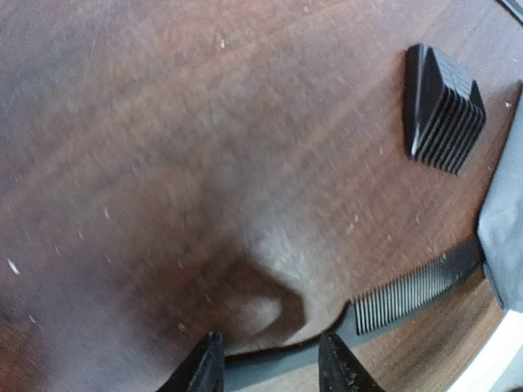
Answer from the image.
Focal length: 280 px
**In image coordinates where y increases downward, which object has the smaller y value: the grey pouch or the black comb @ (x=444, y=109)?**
the black comb

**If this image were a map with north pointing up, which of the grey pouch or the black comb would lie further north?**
the black comb

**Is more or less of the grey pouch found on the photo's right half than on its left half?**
more

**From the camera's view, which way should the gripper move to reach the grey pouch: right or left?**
right

